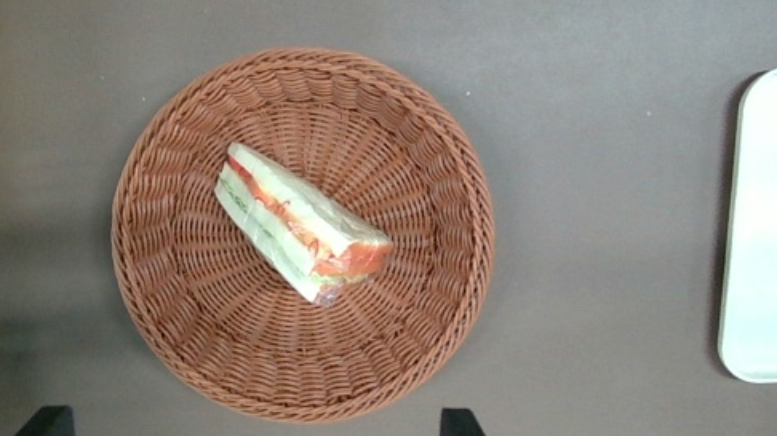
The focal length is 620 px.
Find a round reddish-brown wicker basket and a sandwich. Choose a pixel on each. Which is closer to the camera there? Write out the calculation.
Round reddish-brown wicker basket: at (152, 243), depth ≈ 50.7 cm
Sandwich: at (301, 227), depth ≈ 42.0 cm
Compare the depths: 42.0 < 50.7
Closer: sandwich
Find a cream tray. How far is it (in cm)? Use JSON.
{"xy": [774, 227], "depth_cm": 51.2}
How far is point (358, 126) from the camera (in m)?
0.501
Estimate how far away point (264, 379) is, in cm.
52.0
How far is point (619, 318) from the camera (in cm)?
53.3
